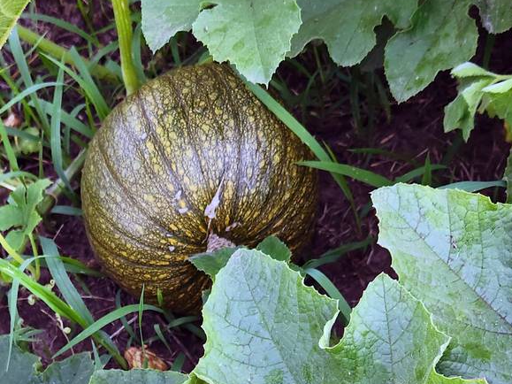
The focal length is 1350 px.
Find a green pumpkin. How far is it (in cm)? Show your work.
Position in the image: (191, 181)
Edges: (95, 249), (279, 121)
Apparent size = sqrt((279 - 95)^2 + (249 - 121)^2) = 224 px
Physical size: about 21.4 cm
Depth = focal length * physical size / apparent size = 1350 * 21.4 / 224 = 129.0 cm
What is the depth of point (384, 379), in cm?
101.3
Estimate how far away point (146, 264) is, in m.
1.312
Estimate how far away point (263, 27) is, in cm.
114.9
